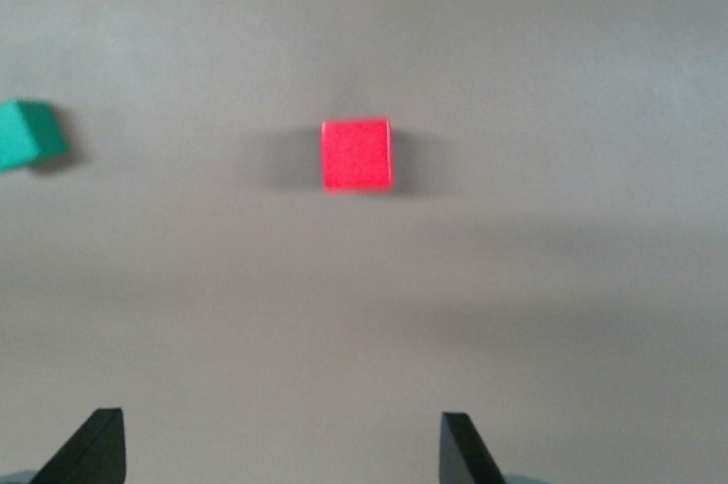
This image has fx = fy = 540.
Operator: how to center the jaws on the block @ column 18, row 134? left or right, up or down, how much
Robot: I'd say 23.8 cm to the left and 10.6 cm up.
Operator: Along the approach direction, how far is the block @ column 18, row 134 past the fingertips?
Robot: The block @ column 18, row 134 is 29.4 cm ahead.
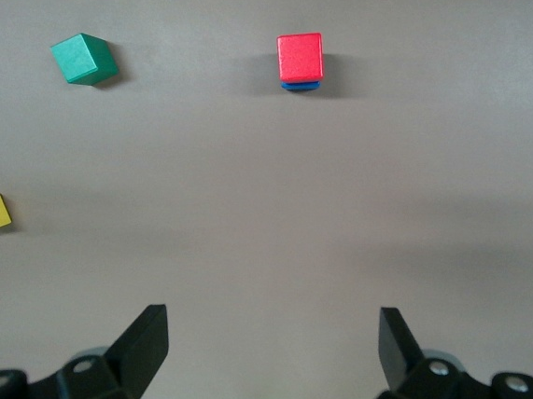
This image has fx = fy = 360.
Operator: how to center the jaws on the red block @ column 300, row 50? left or right, up or down, how much
Robot: I'd say 1.2 cm to the right and 18.1 cm up.
Operator: Along the approach direction, how far is the red block @ column 300, row 50 past the fingertips?
Robot: The red block @ column 300, row 50 is 26.2 cm ahead.
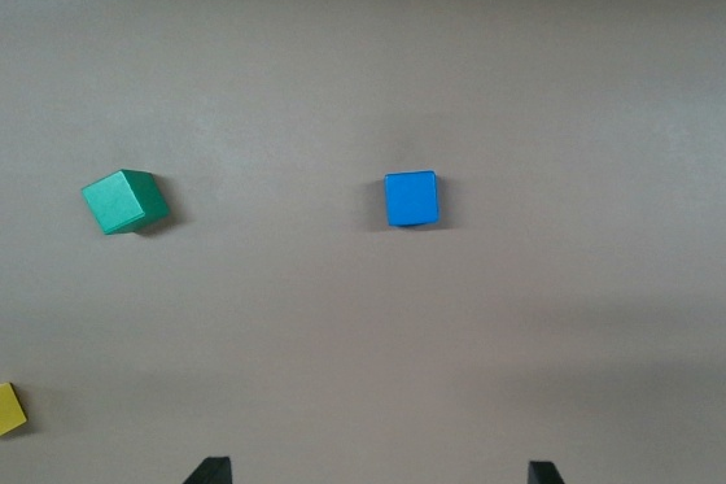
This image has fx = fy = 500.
Operator: how to center the jaws on the block @ column 125, row 201? left or right, up or down, how much
Robot: I'd say 27.0 cm to the left and 10.6 cm up.
Operator: Along the approach direction, how far is the block @ column 125, row 201 past the fingertips?
Robot: The block @ column 125, row 201 is 33.5 cm ahead.
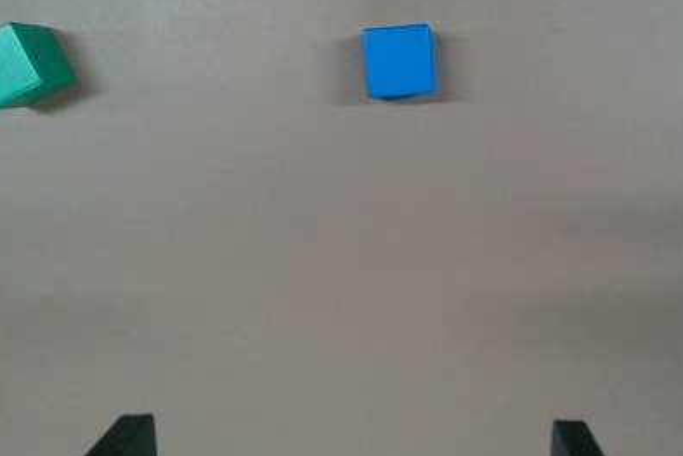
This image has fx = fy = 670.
Operator: how to center the jaws on the block @ column 16, row 66? left or right, up or down, how much
Robot: I'd say 26.7 cm to the left and 11.1 cm up.
Operator: Along the approach direction, how far is the block @ column 16, row 66 past the fingertips?
Robot: The block @ column 16, row 66 is 33.6 cm ahead.
